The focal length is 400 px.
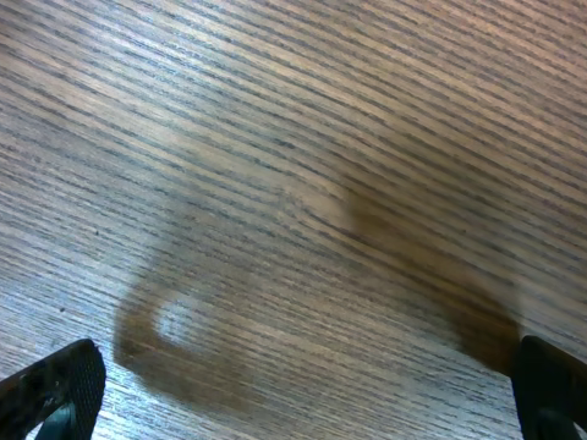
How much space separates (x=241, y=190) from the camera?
99mm

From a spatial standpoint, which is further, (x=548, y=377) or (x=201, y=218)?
(x=201, y=218)

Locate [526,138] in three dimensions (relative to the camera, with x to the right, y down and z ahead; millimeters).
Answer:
(55, -19, 90)

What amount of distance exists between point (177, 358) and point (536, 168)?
4.01 inches

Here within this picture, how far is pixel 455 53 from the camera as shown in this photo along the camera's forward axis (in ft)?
0.293

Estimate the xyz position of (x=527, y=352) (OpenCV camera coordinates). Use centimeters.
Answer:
(5.2, 3.0, 8.5)

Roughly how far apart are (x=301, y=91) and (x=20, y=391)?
83 millimetres

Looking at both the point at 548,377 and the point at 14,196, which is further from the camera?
the point at 14,196

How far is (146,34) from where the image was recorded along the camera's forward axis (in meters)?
0.096

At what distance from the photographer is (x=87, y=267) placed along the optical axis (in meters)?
0.105

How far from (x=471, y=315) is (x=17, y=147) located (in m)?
0.122

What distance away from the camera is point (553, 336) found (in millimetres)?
95

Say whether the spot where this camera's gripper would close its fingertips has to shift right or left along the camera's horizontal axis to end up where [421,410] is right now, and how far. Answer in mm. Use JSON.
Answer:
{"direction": "right", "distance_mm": 30}

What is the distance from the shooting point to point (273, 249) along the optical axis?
0.100 metres

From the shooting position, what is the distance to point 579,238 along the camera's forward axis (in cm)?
9.2

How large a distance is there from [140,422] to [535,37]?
0.139 metres

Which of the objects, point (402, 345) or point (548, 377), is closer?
point (548, 377)

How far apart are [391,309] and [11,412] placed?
79 millimetres

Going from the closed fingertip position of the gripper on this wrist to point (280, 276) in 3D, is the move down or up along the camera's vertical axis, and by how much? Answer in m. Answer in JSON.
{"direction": "up", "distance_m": 0.020}

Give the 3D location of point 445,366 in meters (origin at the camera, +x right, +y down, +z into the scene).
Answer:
(0.039, 0.037, 0.099)

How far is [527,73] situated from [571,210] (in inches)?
1.34

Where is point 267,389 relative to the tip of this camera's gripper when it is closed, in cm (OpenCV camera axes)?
(-1.0, 1.1, 1.0)

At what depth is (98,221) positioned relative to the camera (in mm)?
103

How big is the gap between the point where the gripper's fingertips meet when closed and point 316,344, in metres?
0.008

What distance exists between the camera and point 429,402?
10.1 cm
